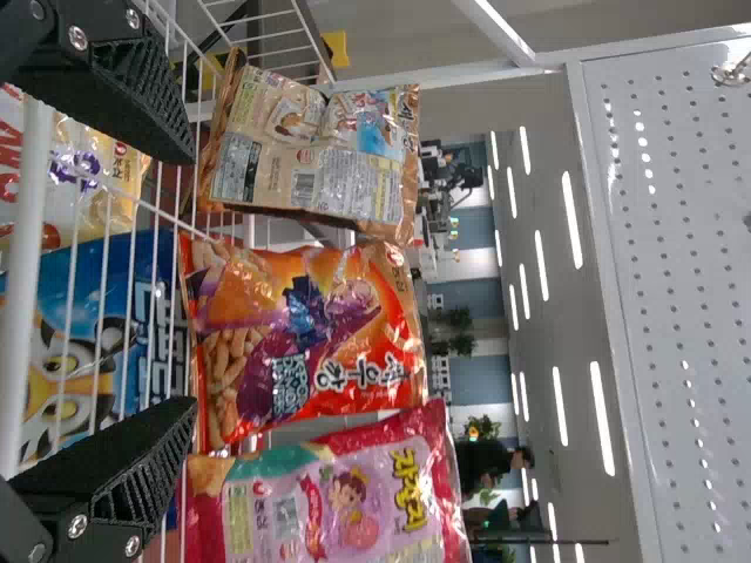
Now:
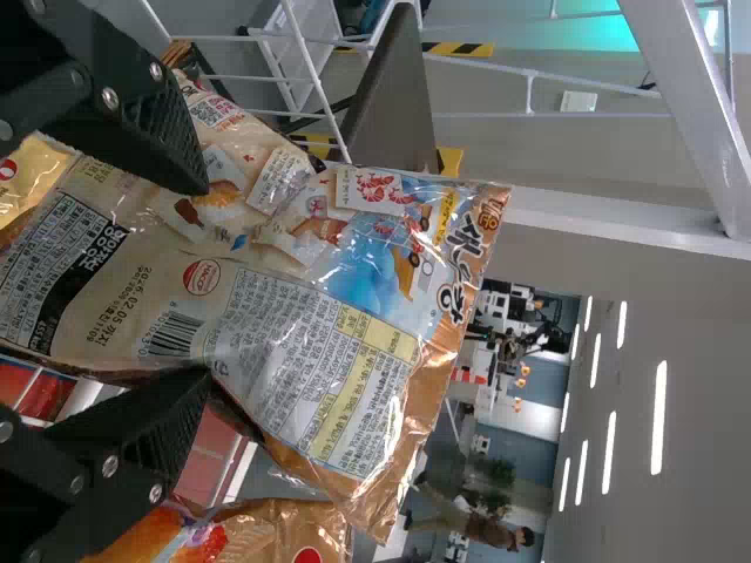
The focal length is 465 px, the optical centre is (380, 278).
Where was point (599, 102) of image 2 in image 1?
out of view
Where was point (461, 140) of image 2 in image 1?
[339, 22]
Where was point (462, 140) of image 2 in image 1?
[339, 22]
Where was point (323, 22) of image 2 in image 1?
out of view
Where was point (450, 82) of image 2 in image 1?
out of view
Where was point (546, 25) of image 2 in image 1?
out of view
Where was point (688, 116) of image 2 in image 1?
[483, 24]
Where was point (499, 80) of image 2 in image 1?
out of view
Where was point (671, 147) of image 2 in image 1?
out of view
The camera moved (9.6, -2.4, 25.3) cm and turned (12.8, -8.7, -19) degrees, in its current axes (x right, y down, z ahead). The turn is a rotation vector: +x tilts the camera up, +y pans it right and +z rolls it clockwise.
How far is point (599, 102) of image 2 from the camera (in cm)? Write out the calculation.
Match in image 1: out of view, so can't triangulate
Depth by eye ≈ 156.0 cm
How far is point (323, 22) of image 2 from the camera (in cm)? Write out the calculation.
Match in image 1: out of view, so can't triangulate
Depth by eye ≈ 189.2 cm
